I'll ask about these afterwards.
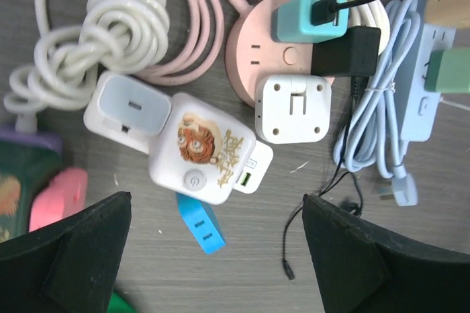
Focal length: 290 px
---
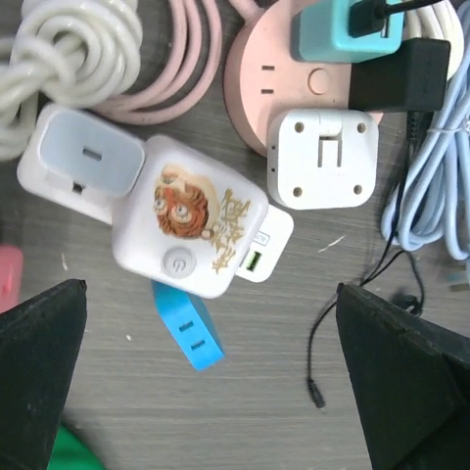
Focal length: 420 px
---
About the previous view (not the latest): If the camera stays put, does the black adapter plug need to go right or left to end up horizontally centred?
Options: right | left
left
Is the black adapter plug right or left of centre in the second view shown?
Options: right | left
right
